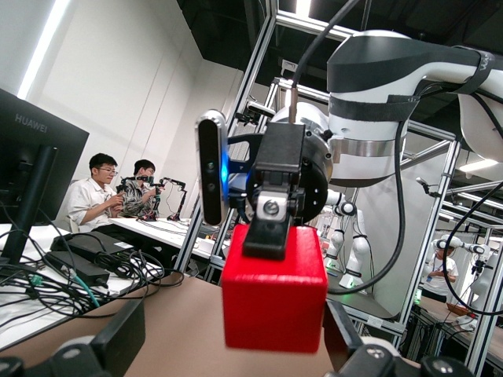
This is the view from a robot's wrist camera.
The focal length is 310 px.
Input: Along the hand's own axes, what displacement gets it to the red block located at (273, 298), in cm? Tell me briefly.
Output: Should be 2 cm right, 1 cm up and 1 cm back.
